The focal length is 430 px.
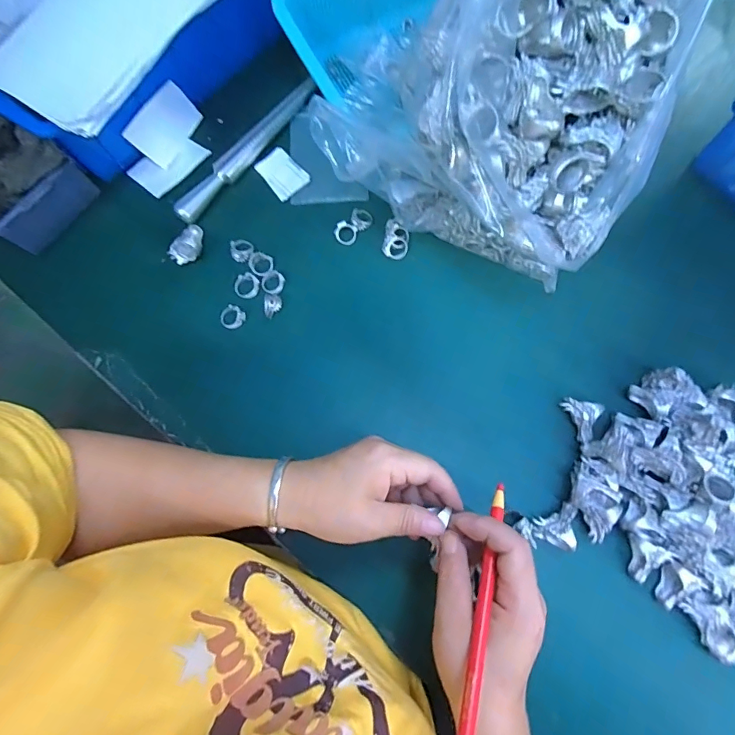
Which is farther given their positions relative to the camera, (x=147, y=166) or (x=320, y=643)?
(x=147, y=166)

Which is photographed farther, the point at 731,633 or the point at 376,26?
the point at 376,26

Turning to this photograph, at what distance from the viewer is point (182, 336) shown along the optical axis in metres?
0.42

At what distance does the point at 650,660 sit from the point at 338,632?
26.7 centimetres

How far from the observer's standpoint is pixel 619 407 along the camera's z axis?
1.234ft

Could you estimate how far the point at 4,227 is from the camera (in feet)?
1.30

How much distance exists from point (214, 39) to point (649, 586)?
637mm

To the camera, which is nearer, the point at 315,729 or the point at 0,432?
the point at 315,729

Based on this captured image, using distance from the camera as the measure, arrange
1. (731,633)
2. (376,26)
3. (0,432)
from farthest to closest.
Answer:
(376,26) > (731,633) > (0,432)

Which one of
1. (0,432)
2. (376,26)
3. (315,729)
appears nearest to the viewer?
(315,729)

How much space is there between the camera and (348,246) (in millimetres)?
430

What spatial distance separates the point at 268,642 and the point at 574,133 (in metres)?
0.35

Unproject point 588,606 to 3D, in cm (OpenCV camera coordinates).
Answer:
(18.6, 19.7, 35.6)

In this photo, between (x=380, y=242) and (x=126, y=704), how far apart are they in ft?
1.22

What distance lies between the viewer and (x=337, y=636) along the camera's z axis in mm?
280

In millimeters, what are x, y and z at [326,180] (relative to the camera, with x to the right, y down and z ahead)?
(-41, -198, 441)

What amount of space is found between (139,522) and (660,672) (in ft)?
1.37

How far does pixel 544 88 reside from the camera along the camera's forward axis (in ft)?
0.80

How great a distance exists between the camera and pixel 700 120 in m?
0.44

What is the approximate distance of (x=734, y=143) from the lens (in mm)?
375

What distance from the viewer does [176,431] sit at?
40.2 cm

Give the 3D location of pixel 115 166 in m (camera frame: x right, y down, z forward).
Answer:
(-0.255, -0.208, 0.448)

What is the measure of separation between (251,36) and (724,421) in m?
0.59
